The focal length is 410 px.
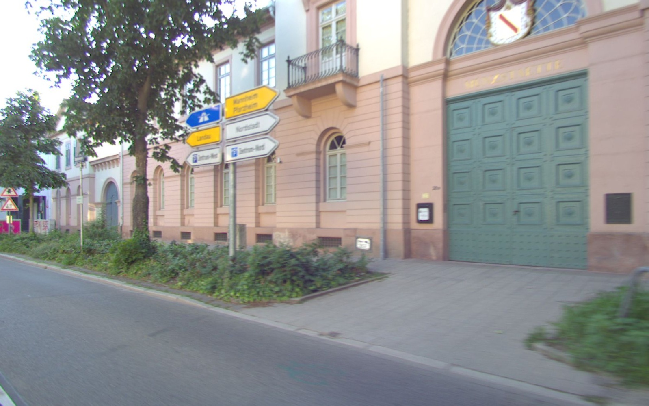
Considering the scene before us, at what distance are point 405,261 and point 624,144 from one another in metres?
5.68

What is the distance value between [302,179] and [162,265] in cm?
564

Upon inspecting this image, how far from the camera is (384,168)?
1195cm

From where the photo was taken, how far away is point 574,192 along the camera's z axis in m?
9.55

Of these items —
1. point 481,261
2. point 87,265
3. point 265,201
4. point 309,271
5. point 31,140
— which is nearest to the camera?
point 309,271

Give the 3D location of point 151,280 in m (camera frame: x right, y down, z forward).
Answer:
(-4.21, 1.83, 9.77)

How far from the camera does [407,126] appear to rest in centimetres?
1208

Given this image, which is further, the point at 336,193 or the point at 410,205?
the point at 336,193

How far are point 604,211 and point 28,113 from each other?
2362cm

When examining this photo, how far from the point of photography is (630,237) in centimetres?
854

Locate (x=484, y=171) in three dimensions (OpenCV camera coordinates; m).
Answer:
(4.31, -0.82, 10.98)

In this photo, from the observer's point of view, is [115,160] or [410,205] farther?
[115,160]

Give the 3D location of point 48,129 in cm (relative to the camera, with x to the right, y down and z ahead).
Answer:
(-1409, -368, 2063)

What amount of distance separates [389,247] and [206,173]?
431 inches

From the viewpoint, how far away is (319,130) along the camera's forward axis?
13.9 meters

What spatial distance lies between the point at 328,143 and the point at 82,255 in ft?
29.6

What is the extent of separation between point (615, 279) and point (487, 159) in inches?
160

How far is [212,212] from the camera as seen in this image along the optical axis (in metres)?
19.1

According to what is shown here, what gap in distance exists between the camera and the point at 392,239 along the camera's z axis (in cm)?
1182

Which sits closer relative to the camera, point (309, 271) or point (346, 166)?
point (309, 271)

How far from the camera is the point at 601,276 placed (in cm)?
857

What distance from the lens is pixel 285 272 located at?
738 centimetres

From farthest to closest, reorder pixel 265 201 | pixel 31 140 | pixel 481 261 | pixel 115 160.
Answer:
pixel 115 160 → pixel 31 140 → pixel 265 201 → pixel 481 261
